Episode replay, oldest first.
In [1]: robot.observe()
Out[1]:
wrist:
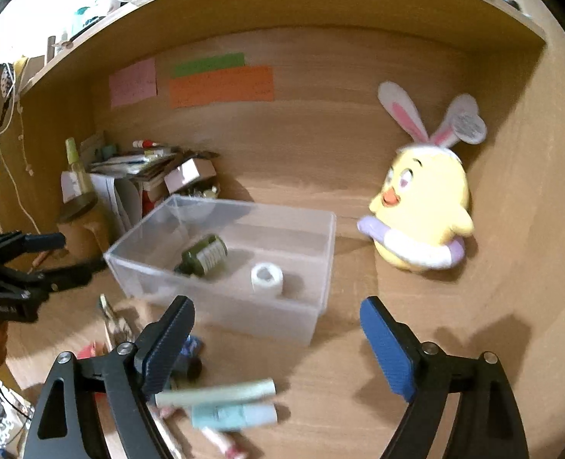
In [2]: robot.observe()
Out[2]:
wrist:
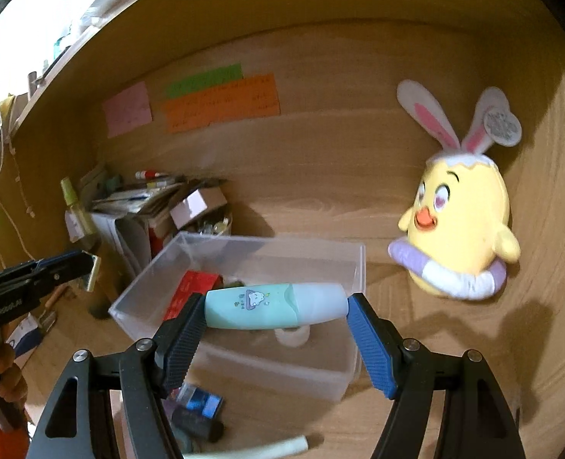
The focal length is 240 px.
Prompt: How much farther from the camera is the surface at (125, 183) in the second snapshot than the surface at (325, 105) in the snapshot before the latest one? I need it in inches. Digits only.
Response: 4.2

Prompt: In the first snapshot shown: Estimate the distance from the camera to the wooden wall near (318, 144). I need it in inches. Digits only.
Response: 15.0

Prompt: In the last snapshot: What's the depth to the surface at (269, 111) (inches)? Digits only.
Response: 12.6

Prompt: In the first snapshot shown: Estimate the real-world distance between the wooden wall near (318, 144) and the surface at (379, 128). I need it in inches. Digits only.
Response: 4.2

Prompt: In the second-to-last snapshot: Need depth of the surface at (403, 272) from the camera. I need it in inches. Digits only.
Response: 12.5

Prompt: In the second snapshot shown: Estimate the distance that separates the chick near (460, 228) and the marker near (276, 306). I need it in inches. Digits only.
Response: 8.1

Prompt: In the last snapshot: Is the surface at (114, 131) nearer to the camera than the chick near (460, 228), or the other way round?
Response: chick near (460, 228)

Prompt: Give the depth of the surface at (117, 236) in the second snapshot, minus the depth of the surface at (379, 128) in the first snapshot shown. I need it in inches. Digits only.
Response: -1.9

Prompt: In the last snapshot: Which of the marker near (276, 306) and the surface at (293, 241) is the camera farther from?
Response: surface at (293, 241)

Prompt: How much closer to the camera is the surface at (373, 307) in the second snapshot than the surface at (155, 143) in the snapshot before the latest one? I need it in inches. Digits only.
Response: 5.6

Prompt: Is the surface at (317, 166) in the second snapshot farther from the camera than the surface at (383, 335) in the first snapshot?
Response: Yes

